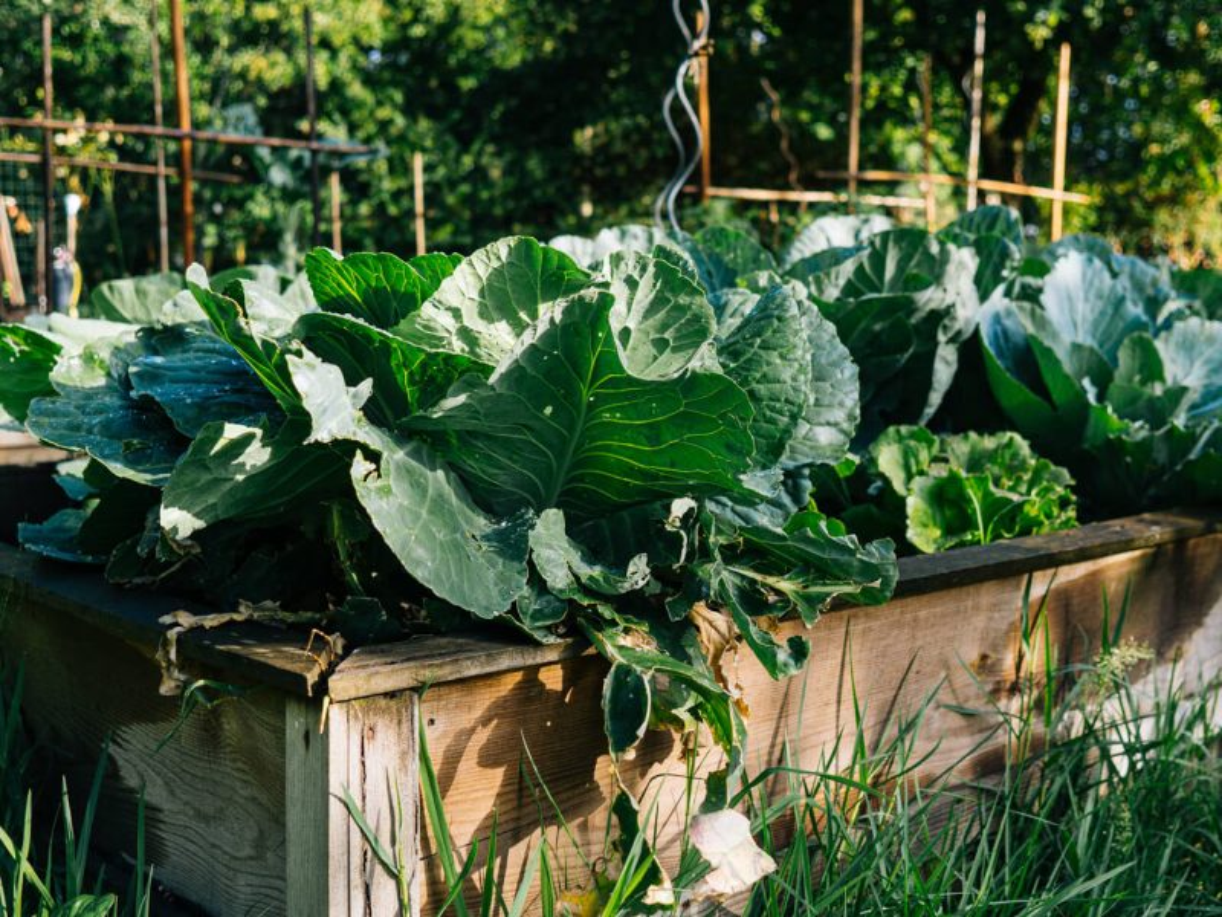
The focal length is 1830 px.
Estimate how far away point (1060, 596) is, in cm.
275.9
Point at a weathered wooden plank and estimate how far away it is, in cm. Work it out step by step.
Pixel: (437, 664)
Edges: (327, 679), (587, 645)
Span in pixels = √((587 − 327)² + (679 − 645)²) = 262 px
True span ≈ 32.7 cm
Distance = focal length × true span / span in pixels = 1830 × 32.7 / 262 = 228.4 cm
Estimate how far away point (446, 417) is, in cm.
232.9
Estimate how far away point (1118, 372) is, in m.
3.007
